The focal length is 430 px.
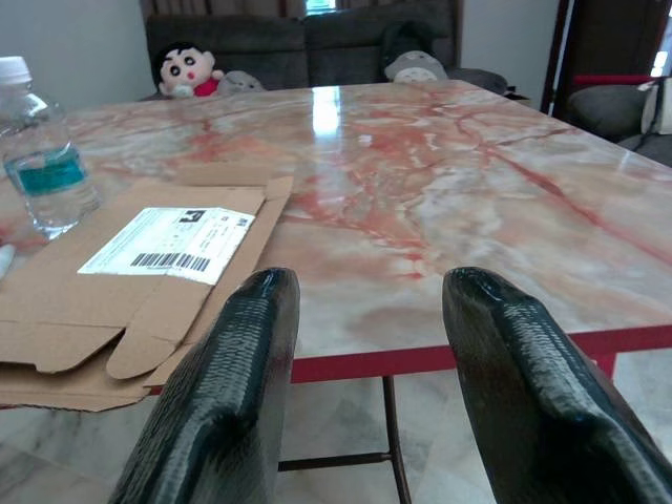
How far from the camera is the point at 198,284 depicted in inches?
10.48

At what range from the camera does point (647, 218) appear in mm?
338

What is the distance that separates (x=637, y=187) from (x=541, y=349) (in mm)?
423

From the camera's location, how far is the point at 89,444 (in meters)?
1.000

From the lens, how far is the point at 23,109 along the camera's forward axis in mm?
314

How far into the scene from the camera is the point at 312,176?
456 mm

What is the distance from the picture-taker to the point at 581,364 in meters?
0.060

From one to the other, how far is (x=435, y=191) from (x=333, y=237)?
128 millimetres

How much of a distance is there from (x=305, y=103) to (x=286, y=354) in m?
0.806

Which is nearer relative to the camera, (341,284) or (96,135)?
(341,284)

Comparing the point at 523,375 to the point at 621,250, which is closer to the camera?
the point at 523,375

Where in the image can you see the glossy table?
[327, 110]

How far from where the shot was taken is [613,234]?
318 millimetres

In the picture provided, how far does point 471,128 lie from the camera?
0.606m

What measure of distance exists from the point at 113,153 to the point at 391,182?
400 mm

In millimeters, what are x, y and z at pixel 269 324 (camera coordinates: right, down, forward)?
(-11, 12, 68)

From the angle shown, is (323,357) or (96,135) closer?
(323,357)

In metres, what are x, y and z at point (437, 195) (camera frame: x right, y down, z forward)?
(0.091, -0.051, 0.396)
